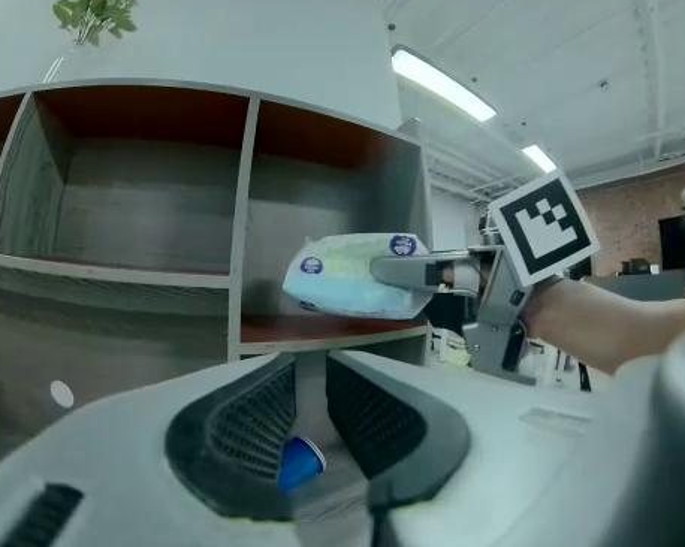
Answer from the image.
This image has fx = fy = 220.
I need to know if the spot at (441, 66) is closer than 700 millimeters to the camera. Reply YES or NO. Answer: NO
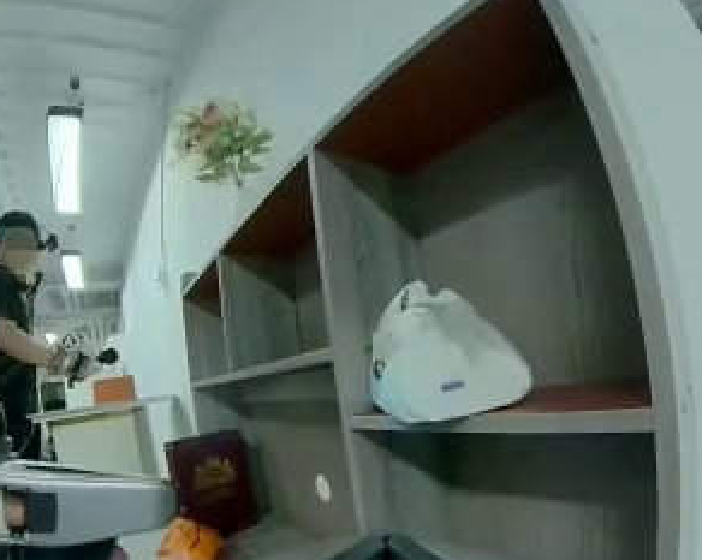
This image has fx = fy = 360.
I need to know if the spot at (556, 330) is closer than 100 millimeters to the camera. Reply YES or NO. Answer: NO
